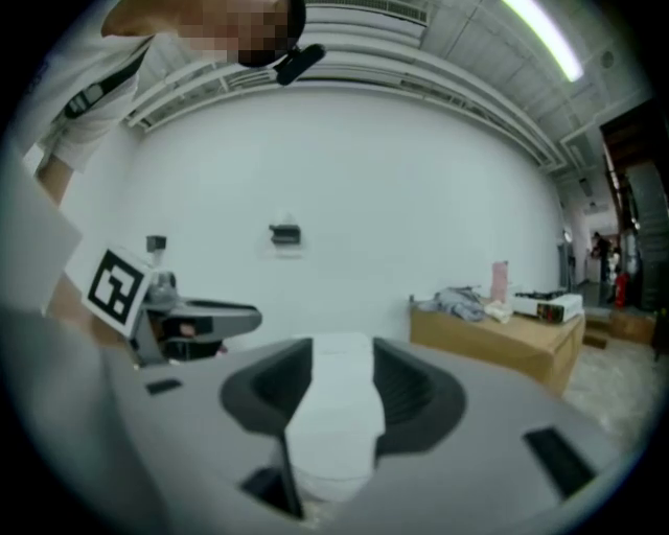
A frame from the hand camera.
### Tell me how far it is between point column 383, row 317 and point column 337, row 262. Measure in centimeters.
roughly 46 centimeters

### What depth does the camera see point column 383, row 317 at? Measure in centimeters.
roughly 96 centimeters

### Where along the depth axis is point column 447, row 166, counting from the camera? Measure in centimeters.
roughly 104 centimeters

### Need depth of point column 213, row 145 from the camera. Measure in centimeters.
roughly 92 centimeters

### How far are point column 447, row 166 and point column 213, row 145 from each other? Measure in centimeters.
roughly 197 centimeters

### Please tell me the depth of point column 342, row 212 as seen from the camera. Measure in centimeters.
roughly 96 centimeters

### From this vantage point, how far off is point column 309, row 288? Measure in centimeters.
roughly 93 centimeters

